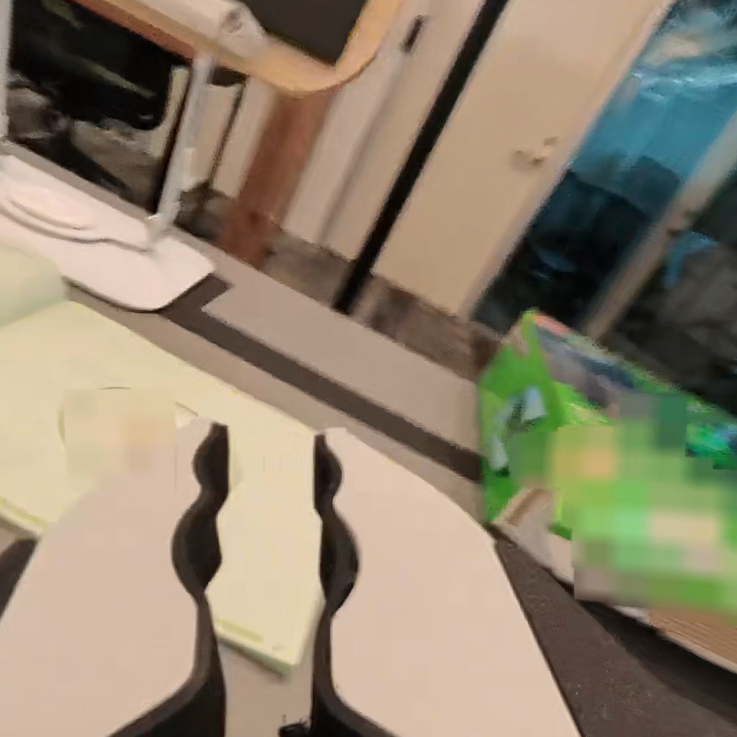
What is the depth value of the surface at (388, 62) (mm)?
The surface at (388, 62) has a depth from the camera of 3589 mm.
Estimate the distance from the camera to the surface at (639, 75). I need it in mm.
From the lens, the surface at (639, 75) is about 3709 mm away.
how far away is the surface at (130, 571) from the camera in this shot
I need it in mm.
The depth of the surface at (130, 571) is 80 mm.
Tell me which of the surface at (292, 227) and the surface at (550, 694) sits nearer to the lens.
Of the surface at (292, 227) and the surface at (550, 694), nearest the camera position is the surface at (550, 694).
